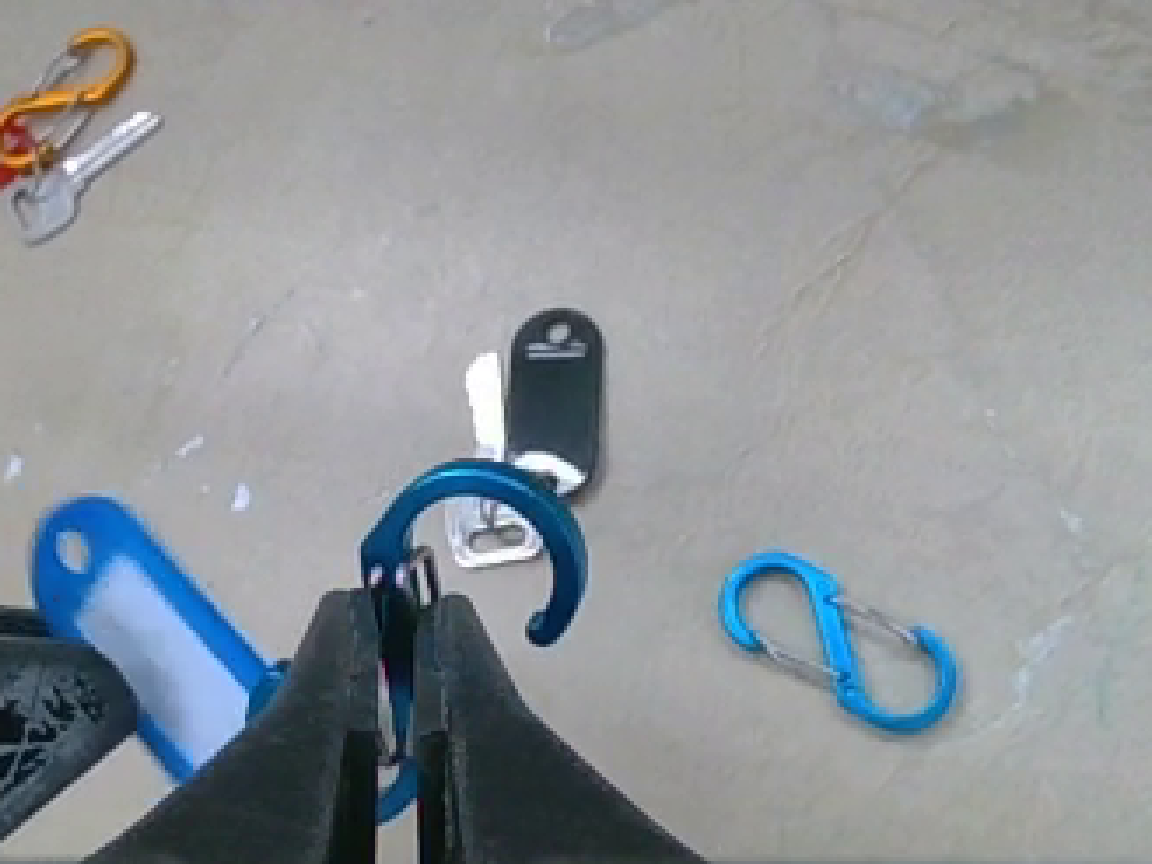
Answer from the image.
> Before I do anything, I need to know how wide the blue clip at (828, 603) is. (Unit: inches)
I'd put it at 0.8 inches.
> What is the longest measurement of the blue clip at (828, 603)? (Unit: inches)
About 2.0 inches, I think.
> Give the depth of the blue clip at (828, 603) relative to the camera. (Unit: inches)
The camera is 11.5 inches from the blue clip at (828, 603).
